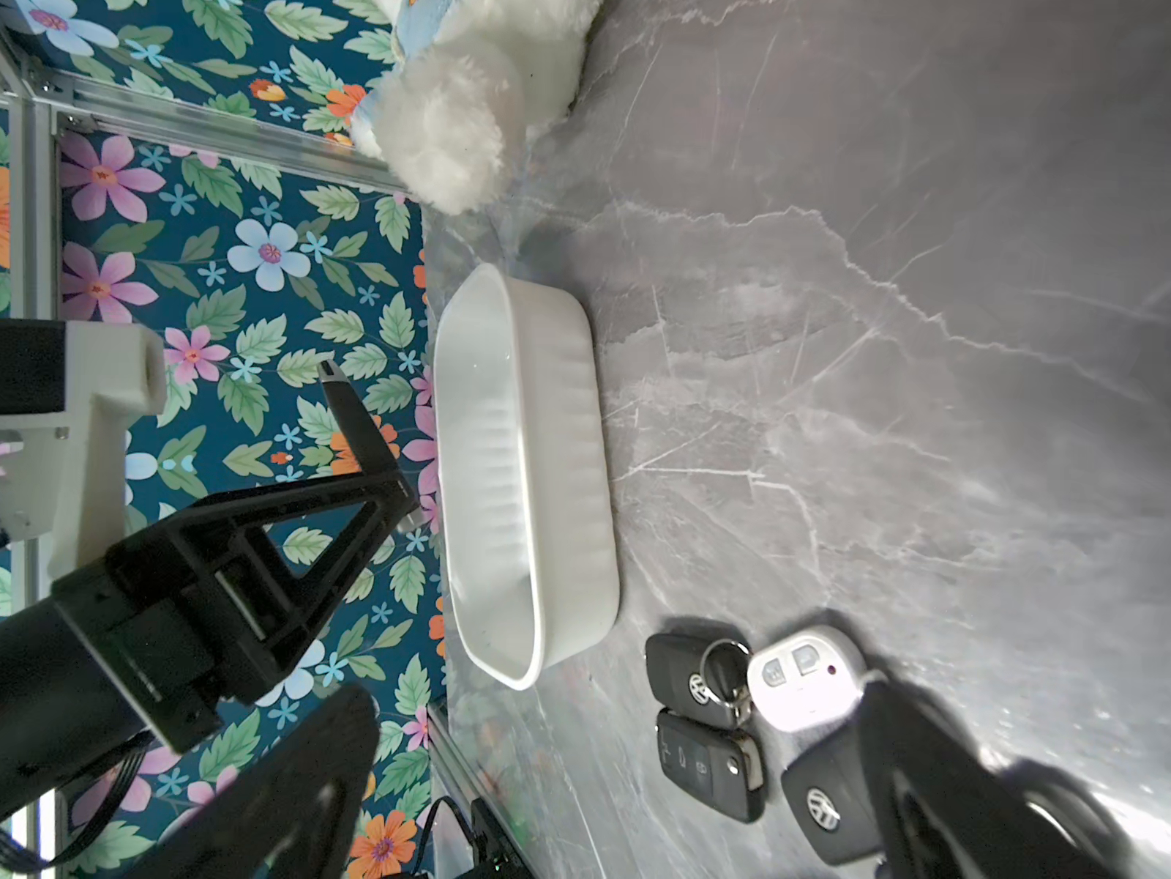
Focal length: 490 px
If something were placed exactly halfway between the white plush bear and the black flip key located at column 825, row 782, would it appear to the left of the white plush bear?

No

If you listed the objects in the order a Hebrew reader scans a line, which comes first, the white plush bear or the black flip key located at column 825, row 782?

The black flip key

